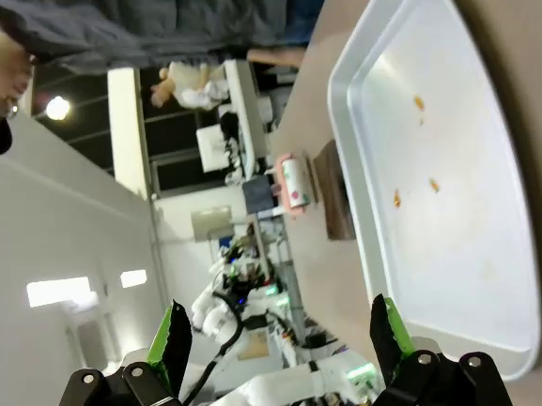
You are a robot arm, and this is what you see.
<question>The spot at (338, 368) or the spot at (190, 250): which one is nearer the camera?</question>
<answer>It looks like the spot at (338, 368) is nearer.</answer>
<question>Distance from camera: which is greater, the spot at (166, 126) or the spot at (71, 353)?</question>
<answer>Farther: the spot at (166, 126)</answer>
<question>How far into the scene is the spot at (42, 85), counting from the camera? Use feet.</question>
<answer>That's 16.3 feet.</answer>
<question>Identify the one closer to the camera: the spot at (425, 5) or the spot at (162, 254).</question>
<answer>The spot at (425, 5), it seems.</answer>
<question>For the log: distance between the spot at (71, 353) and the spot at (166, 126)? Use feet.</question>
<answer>Around 13.8 feet, point to point.</answer>
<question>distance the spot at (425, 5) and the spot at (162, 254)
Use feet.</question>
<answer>roughly 19.1 feet</answer>
